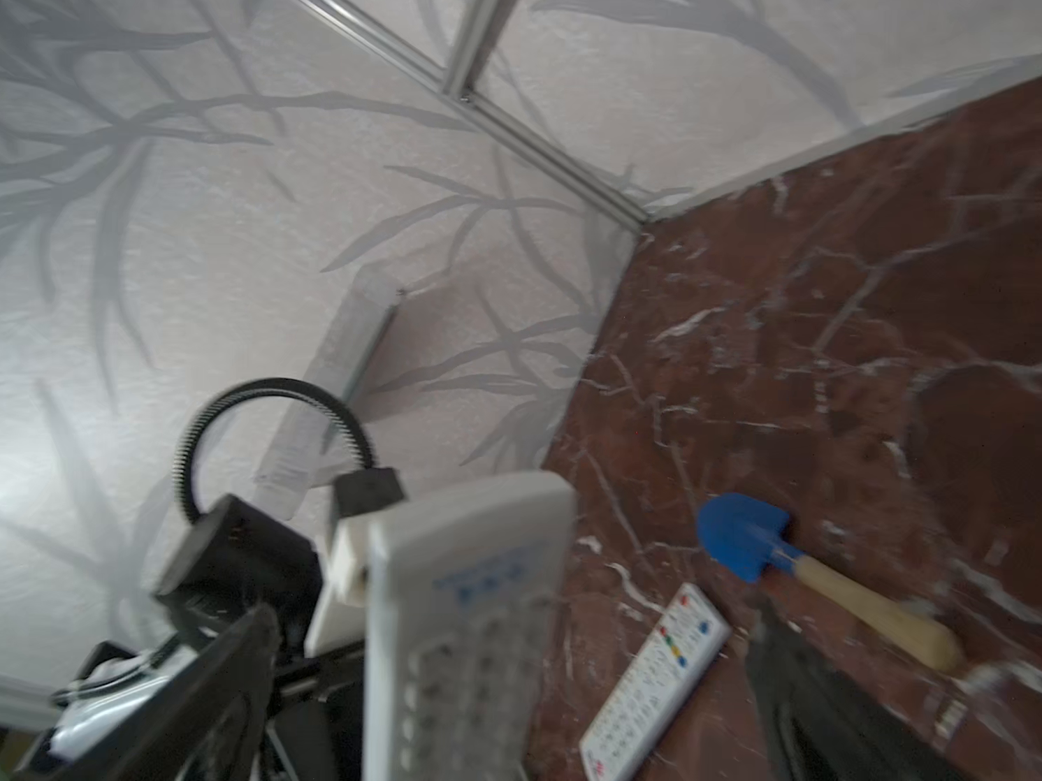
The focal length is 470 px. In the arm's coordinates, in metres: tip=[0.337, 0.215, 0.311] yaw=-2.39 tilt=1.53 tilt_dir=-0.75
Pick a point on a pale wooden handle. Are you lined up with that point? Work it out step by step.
Pale wooden handle: at (923, 636)
Spot straight below the gripper: right of the picture
Error right in the picture ≈ -0.014 m
Error up in the picture ≈ 0.091 m
Picture right, in the arm's axes = (cos(yaw), sin(yaw)) = (cos(-2.39), sin(-2.39)) = (-0.731, -0.683)
Picture up, in the arm's axes = (-sin(yaw), cos(yaw)) = (0.683, -0.731)
Move = error right × picture right + error up × picture up = -0.014 × (-0.731, -0.683) + 0.091 × (0.683, -0.731) = (0.072, -0.057) m
New position = tip + move = (0.337, 0.215) + (0.072, -0.057) = (0.409, 0.158) m
Distance to move = √(0.072² + (-0.057)²) = 0.092 m
Lined up (within 0.02 m)? 0.092 ≥ 0.02, so no
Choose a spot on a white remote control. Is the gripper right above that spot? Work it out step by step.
White remote control: at (690, 633)
Spot straight below the gripper: right of the picture
Error right in the picture ≈ -0.162 m
Error up in the picture ≈ 0.171 m
Picture right, in the arm's axes = (cos(yaw), sin(yaw)) = (cos(-2.39), sin(-2.39)) = (-0.731, -0.683)
Picture up, in the arm's axes = (-sin(yaw), cos(yaw)) = (0.683, -0.731)
Move = error right × picture right + error up × picture up = -0.162 × (-0.731, -0.683) + 0.171 × (0.683, -0.731) = (0.235, -0.014) m
New position = tip + move = (0.337, 0.215) + (0.235, -0.014) = (0.572, 0.201) m
Distance to move = √(0.235² + (-0.014)²) = 0.235 m
Lined up (within 0.02 m)? 0.235 ≥ 0.02, so no
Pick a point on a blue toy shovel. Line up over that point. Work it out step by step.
Blue toy shovel: at (741, 523)
Spot straight below the gripper: right of the picture
Error right in the picture ≈ -0.082 m
Error up in the picture ≈ 0.220 m
Picture right, in the arm's axes = (cos(yaw), sin(yaw)) = (cos(-2.39), sin(-2.39)) = (-0.731, -0.683)
Picture up, in the arm's axes = (-sin(yaw), cos(yaw)) = (0.683, -0.731)
Move = error right × picture right + error up × picture up = -0.082 × (-0.731, -0.683) + 0.220 × (0.683, -0.731) = (0.210, -0.105) m
New position = tip + move = (0.337, 0.215) + (0.210, -0.105) = (0.547, 0.110) m
Distance to move = √(0.210² + (-0.105)²) = 0.235 m
Lined up before the move (within 0.02 m)? 0.235 ≥ 0.02, so no
